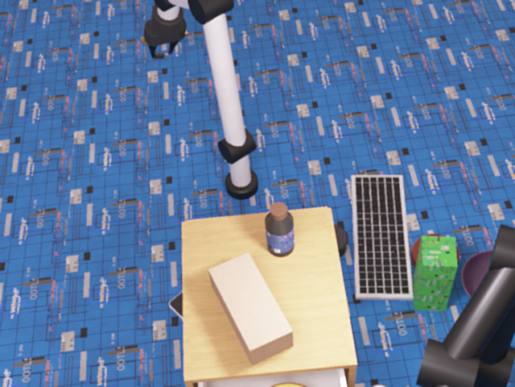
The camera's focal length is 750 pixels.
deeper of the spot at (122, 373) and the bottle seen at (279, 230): the spot at (122, 373)
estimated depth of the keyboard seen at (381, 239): 180cm
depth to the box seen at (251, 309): 124cm
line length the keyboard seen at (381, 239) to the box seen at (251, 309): 65cm
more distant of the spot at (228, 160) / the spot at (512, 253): the spot at (228, 160)
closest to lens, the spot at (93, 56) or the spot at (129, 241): the spot at (129, 241)
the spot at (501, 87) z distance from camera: 211cm
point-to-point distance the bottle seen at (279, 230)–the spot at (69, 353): 67cm
